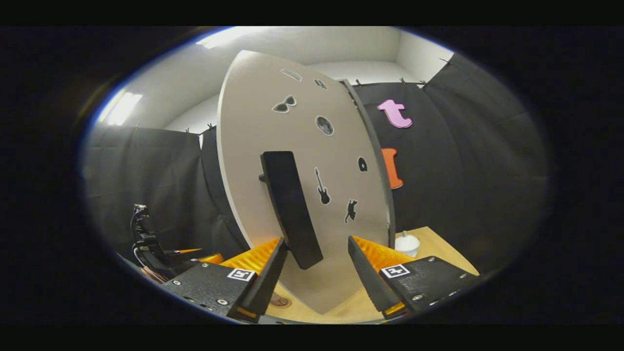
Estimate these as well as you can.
Estimate the true distance between the spot at column 441, row 187 and the white lidded pot at column 407, row 242. Measure in mm. Tell me briefly.
Roughly 530 mm.

Please determine how far apart the spot at column 356, row 256 and the spot at column 378, row 71 are. Measure in mm. Tell me briefly.
~1855 mm

How much distance separates the camera from the white lidded pot at column 407, row 242 in mm? Tell me briefly.
About 526 mm.

From this vantage point, how far off is the spot at column 394, row 188 in mm? Answer in a sentence.
It's 885 mm away.

